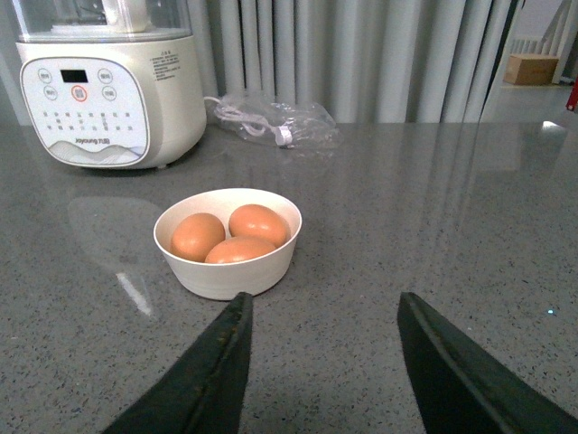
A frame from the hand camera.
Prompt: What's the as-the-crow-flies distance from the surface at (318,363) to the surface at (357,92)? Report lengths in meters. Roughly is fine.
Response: 0.59 m

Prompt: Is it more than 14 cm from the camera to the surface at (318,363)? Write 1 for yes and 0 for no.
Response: 1

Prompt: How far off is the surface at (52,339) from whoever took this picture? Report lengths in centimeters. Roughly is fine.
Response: 25 cm

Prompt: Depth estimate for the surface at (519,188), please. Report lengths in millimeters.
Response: 442 mm

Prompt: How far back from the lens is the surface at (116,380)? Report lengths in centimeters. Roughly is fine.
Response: 22 cm

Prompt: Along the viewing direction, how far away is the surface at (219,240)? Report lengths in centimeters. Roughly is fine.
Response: 30 cm

